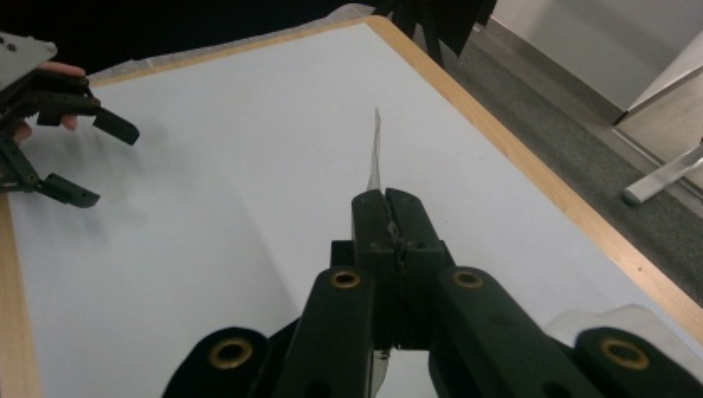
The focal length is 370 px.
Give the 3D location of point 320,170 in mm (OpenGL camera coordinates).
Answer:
(-35, 32, -412)

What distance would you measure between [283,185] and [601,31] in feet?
5.108

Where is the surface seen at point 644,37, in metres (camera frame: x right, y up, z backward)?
(1.035, 0.570, -1.278)

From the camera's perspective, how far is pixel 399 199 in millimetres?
118

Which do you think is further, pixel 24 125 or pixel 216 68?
pixel 216 68

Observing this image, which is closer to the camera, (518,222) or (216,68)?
(518,222)

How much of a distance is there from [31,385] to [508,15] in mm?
1962

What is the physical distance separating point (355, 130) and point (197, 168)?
0.618 feet

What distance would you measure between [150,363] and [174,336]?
0.97 inches

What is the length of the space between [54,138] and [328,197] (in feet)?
1.005

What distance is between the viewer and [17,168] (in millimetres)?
285

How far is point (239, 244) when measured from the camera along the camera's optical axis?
13.83 inches

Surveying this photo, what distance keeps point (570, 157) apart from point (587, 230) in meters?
1.089

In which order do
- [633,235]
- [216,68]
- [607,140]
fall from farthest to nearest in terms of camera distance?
1. [607,140]
2. [633,235]
3. [216,68]

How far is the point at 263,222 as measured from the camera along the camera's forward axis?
1.205 ft

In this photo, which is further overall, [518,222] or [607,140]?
[607,140]

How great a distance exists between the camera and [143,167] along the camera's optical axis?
389 mm

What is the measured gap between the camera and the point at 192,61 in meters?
0.489

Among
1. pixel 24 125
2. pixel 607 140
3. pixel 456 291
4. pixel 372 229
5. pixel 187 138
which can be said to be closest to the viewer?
pixel 456 291

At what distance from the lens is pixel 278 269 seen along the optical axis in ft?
1.124

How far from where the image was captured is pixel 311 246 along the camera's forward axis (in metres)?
0.359

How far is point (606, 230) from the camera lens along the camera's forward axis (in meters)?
0.432

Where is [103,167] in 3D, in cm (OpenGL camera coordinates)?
(-26.1, 3.4, -38.3)
